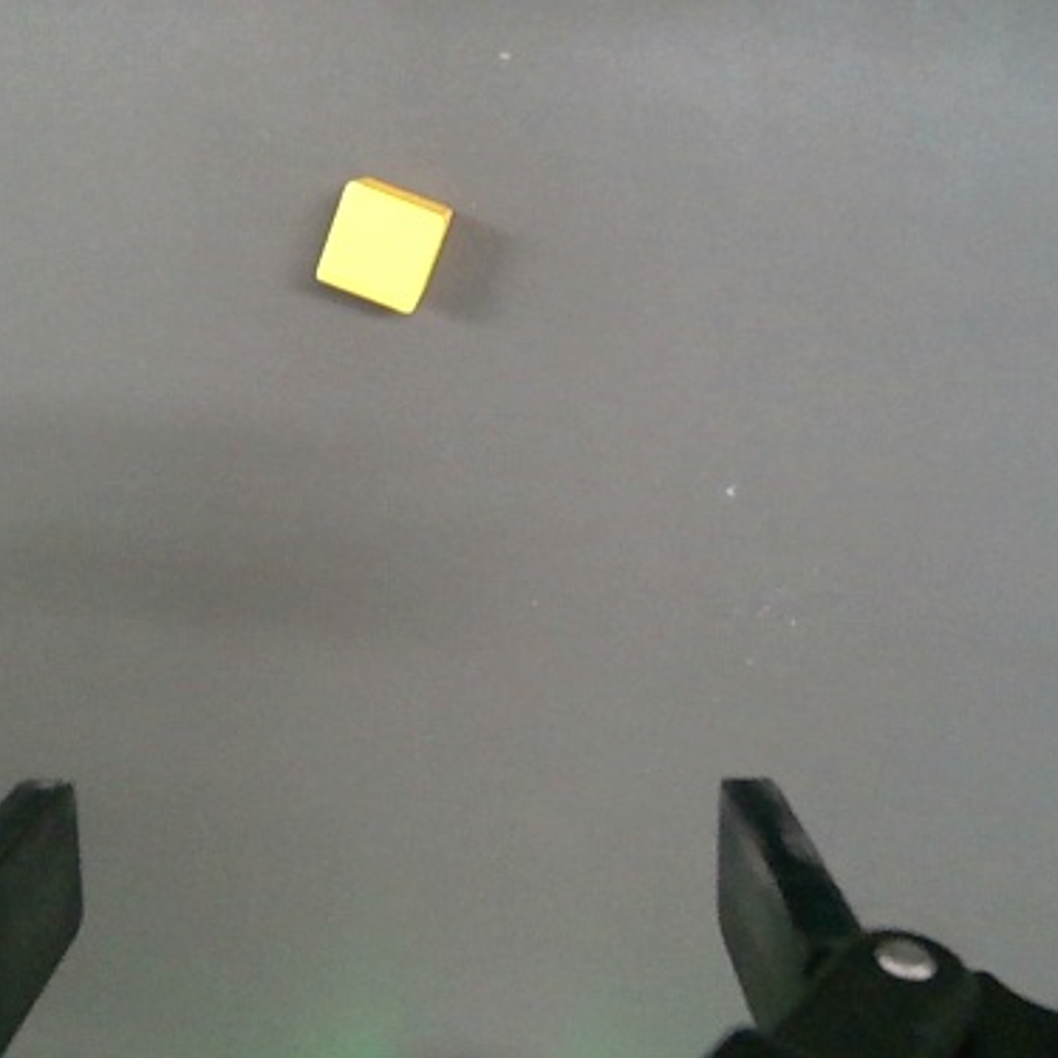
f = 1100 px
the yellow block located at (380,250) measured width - 5.3 centimetres
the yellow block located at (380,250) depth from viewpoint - 52.3 centimetres
